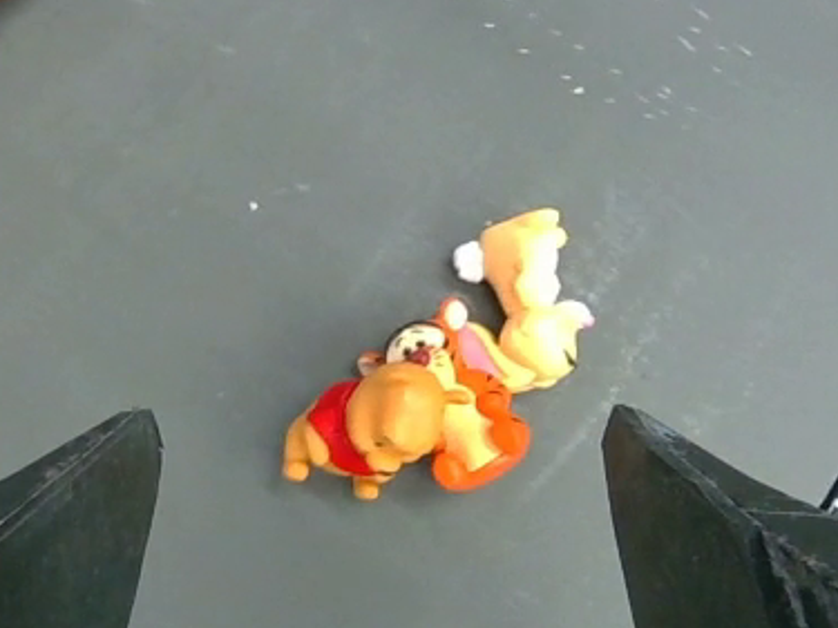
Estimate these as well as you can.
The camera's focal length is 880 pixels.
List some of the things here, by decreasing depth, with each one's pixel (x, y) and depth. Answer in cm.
1. yellow toy figurine: [535, 347], 24.3 cm
2. Winnie the Pooh figurine: [365, 430], 21.8 cm

